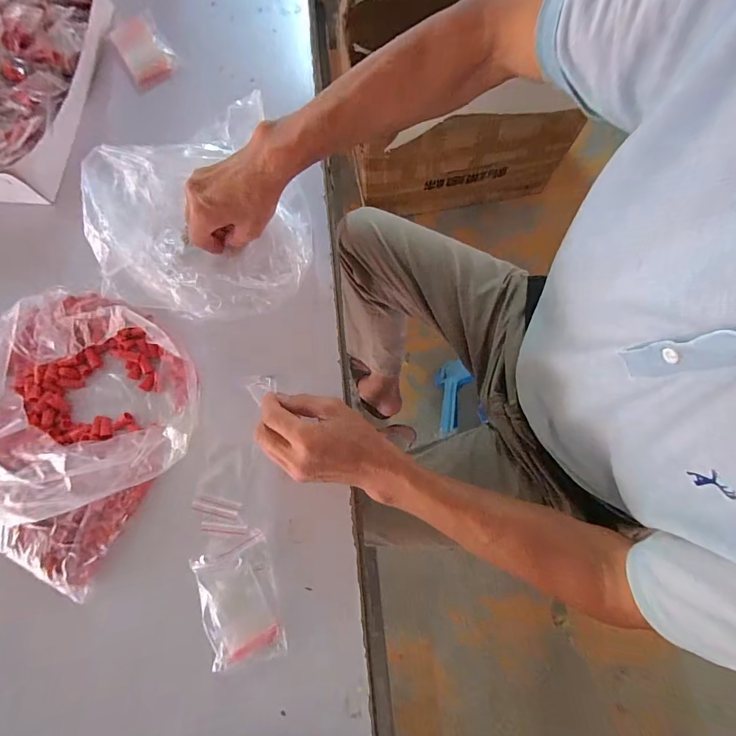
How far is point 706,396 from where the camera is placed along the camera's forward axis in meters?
0.230

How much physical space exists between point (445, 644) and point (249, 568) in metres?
1.048

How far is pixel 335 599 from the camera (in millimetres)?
368

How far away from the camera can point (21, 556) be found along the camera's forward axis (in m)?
0.375

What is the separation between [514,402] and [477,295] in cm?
17.2

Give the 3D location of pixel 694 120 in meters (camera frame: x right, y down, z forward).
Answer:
(0.195, -0.148, 0.223)

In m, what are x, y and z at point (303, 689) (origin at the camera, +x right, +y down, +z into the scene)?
(-0.061, 0.305, 0.355)

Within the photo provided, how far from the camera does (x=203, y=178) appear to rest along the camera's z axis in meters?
0.367

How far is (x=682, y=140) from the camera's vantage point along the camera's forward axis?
0.232 metres

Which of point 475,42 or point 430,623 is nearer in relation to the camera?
point 475,42

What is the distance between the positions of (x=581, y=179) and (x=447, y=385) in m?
0.877

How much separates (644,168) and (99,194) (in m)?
0.508

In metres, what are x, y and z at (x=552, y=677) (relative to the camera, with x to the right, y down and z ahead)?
(0.542, 0.909, 1.102)

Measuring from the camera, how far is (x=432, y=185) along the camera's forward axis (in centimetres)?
118.9

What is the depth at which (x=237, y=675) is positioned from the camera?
1.178ft

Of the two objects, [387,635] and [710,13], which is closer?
[710,13]

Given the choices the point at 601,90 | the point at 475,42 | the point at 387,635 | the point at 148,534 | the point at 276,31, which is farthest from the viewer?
the point at 387,635

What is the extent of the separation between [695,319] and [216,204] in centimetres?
39.2

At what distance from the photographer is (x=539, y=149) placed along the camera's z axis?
1.120m

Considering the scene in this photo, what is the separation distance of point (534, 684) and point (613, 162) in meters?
1.384

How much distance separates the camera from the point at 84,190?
38.3 centimetres

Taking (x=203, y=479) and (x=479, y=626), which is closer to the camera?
(x=203, y=479)

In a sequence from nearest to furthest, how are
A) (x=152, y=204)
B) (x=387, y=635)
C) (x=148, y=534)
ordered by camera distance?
(x=148, y=534), (x=152, y=204), (x=387, y=635)
